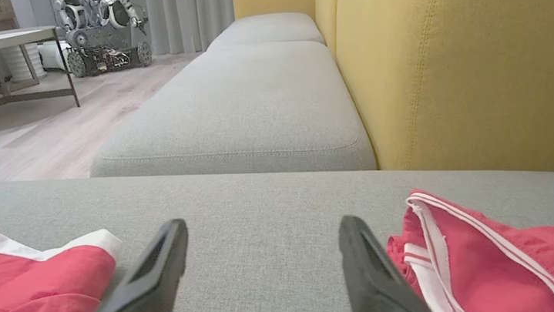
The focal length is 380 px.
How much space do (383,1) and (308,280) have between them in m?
0.60

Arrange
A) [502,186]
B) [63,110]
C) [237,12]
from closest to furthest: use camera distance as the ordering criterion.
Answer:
[502,186]
[63,110]
[237,12]

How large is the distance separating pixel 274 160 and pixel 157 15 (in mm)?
3518

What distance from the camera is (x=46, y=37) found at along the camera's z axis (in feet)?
7.06

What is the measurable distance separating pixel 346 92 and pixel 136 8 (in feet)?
10.38

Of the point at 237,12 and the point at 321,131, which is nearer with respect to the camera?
the point at 321,131

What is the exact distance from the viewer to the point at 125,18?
3.34 m

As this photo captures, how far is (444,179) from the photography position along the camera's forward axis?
0.49m

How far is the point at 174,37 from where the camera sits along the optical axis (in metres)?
3.82

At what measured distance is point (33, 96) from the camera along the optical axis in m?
2.51

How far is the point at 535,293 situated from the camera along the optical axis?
249 mm

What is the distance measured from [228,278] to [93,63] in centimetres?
337.7

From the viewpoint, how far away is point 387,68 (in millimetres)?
693

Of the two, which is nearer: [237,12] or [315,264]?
[315,264]

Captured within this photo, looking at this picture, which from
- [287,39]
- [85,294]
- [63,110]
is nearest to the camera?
[85,294]

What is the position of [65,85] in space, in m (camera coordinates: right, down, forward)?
(-1.648, -0.545, 2.933)

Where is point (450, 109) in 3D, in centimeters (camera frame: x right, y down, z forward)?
(26.1, -6.9, 59.6)

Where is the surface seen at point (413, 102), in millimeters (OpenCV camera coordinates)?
(213, -82, 618)

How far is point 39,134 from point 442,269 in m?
2.14

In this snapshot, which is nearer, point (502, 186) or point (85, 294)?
point (85, 294)

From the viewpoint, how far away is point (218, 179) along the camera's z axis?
0.53m

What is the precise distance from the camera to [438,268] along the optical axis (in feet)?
0.89

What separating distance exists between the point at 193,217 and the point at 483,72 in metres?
0.46
